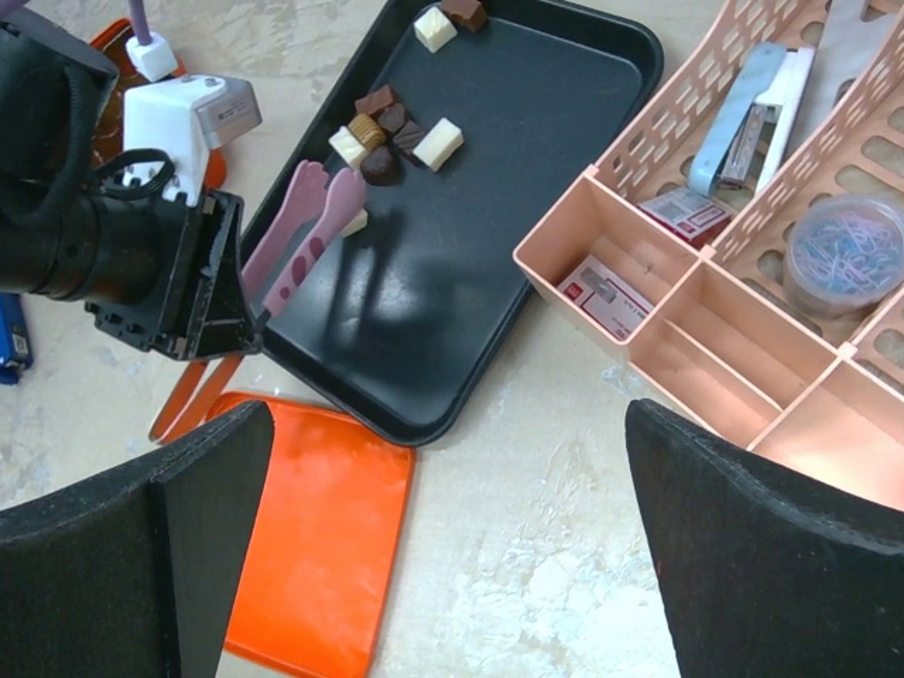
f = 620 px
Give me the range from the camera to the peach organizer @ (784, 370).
About 363 mm from the camera.
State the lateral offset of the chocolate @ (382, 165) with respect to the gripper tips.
About 55 mm to the left.
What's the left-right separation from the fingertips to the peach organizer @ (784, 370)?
Maybe 198 mm to the right.
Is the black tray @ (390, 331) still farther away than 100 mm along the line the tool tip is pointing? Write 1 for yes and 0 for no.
1
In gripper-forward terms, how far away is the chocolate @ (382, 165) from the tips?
Close to 333 mm.
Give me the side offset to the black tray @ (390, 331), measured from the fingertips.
Roughly 47 mm to the left for the black tray @ (390, 331).
